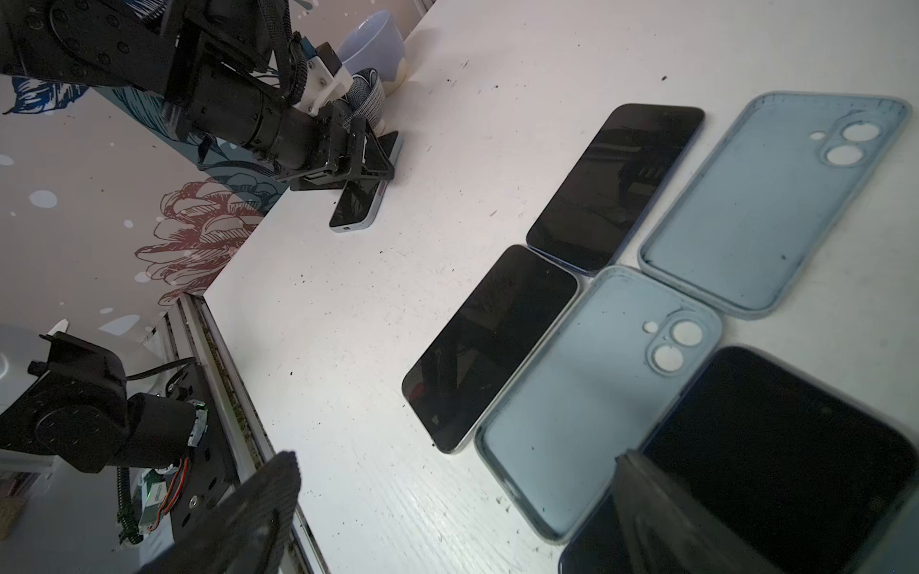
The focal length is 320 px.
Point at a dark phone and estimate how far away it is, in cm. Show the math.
Location: (585, 224)
Edges: (560, 261), (669, 105)
Apparent span = sqrt((669 - 560)^2 + (261 - 105)^2) = 190 px
Physical span: about 14.7 cm
Depth = focal length * physical span / apparent span = 320 * 14.7 / 190 = 24.8 cm
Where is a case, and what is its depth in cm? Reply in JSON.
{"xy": [764, 200], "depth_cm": 19.9}
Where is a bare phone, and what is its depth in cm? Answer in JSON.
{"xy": [362, 194], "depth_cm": 41.4}
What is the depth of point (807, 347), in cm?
16.1
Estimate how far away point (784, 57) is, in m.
0.237
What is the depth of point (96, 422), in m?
0.265
